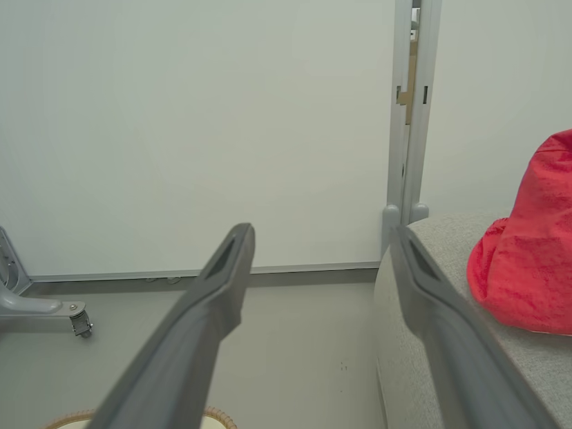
Q1. Quick check: how far is point (323, 423) from point (335, 315)? Use centimetres.
A1. 25.8 centimeters

Q2. Order point (79, 32) and point (61, 251) by distance to the camera: which is closest?
A2. point (79, 32)

Q3. For this image, determine the depth of point (401, 424). Use centimetres.
A3. 37.4 centimeters

Q4. What's the camera depth reading for point (335, 315)? Use centimetres.
A4. 80.7 centimeters

Q5. If I'm looking through this camera, how far away is point (206, 246)? Use centimetres.
A5. 86.2 centimeters

Q6. What's the distance to point (323, 423) from the camera position? Use centimetres.
A6. 58.5 centimeters

